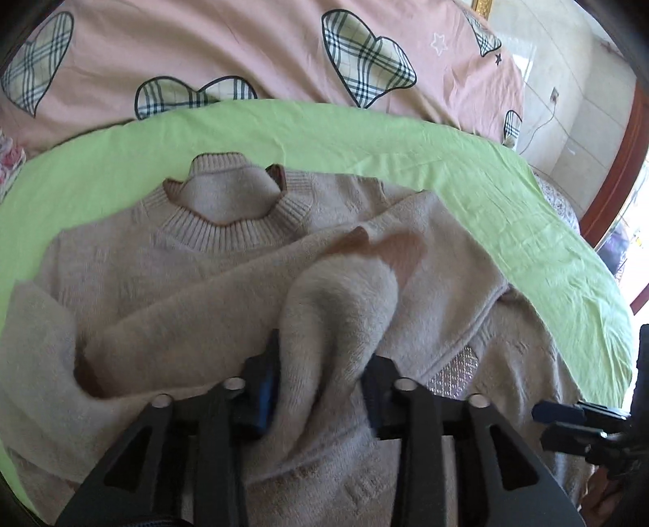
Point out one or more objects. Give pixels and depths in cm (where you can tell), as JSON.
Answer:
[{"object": "beige knit sweater", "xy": [227, 260], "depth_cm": 17.5}, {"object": "green sheet", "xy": [365, 138], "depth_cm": 33.0}, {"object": "brown cuff", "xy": [406, 256]}]

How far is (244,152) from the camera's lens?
0.843 feet

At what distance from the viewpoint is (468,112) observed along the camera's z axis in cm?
46.4

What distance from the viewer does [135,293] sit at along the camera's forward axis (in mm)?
139

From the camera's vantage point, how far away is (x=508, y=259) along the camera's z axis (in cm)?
26.9

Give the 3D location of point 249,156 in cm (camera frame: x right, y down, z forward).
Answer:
(-8.0, -13.1, 25.5)

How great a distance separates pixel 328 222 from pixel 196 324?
0.423ft

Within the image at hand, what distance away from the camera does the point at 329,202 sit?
0.228 m

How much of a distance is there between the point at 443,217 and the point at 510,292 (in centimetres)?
11.3

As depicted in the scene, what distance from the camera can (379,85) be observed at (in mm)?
367

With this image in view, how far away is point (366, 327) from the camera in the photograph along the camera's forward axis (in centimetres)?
10.8

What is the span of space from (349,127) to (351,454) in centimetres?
39.0

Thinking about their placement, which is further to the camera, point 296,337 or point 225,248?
point 225,248

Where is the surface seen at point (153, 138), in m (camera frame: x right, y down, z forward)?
(-0.217, -0.174, 0.236)

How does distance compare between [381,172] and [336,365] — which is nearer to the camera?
[336,365]

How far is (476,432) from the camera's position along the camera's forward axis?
51mm

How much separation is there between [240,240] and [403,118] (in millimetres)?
429

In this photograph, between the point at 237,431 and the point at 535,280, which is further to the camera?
the point at 535,280
